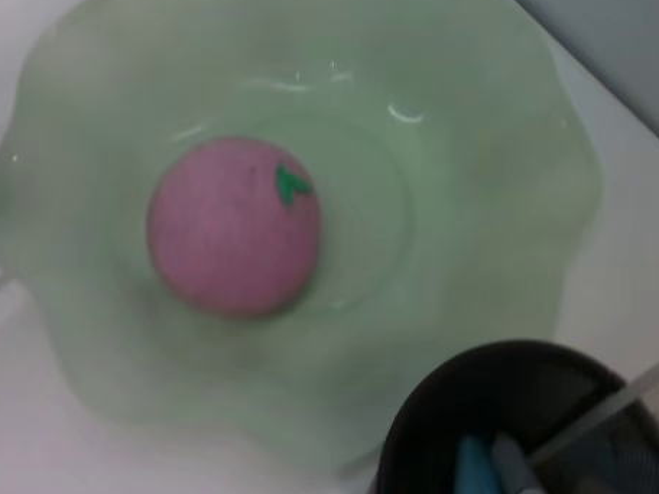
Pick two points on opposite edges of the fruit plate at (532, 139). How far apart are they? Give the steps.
Actual span: about 21.4 cm
Edge pixels: (52, 339), (537, 26)
Span in the image = sqrt((537 - 52)^2 + (339 - 26)^2) = 577 px
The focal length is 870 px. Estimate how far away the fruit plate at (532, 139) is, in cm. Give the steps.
Distance from the camera = focal length * actual span / span in the image = 870 * 21.4 / 577 = 32.3 cm
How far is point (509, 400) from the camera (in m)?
0.266
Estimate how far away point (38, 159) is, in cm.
31.9
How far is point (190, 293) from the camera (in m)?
0.310
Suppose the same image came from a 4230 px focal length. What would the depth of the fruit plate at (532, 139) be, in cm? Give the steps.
Distance from the camera = focal length * actual span / span in the image = 4230 * 21.4 / 577 = 156.9 cm
